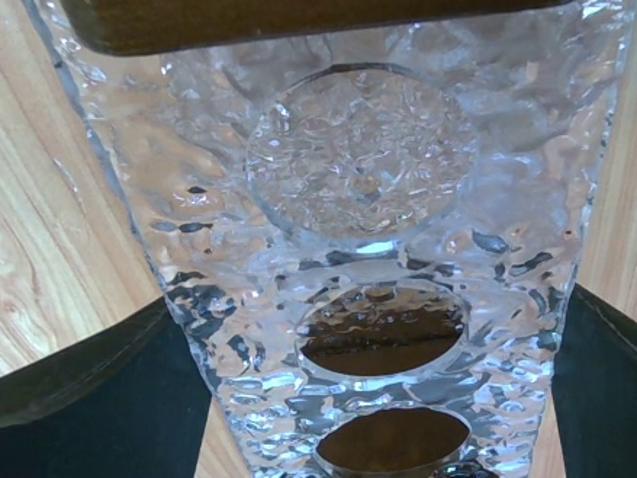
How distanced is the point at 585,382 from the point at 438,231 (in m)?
0.039

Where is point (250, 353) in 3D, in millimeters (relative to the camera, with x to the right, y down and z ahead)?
(-12, 21, 120)

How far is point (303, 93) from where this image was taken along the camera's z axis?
78 millimetres

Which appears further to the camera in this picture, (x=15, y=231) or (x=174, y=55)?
(x=15, y=231)

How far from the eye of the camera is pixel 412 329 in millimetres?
116

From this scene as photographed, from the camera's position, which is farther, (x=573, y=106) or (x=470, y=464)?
(x=470, y=464)

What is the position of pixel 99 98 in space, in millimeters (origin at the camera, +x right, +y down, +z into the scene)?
(-27, -18, 80)

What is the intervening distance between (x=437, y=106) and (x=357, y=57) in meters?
0.013

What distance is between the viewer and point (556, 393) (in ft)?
0.414

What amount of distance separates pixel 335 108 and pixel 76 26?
0.102 feet

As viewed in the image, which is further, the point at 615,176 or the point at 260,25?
the point at 615,176

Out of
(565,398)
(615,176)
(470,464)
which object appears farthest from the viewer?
(615,176)

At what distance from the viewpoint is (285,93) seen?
0.257 ft

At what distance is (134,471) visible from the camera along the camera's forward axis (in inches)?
3.93

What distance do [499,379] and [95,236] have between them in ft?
0.440

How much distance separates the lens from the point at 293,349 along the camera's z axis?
4.68 inches

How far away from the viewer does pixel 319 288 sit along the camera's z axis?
106mm

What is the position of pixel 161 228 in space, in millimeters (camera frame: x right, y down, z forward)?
(-23, -2, 96)

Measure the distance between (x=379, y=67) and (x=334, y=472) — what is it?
11.7 centimetres

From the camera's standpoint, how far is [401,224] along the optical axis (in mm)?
96

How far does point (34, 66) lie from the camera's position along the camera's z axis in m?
0.160

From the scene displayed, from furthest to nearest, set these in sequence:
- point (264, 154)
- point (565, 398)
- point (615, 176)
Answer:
point (615, 176) → point (565, 398) → point (264, 154)

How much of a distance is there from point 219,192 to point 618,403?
0.067 meters
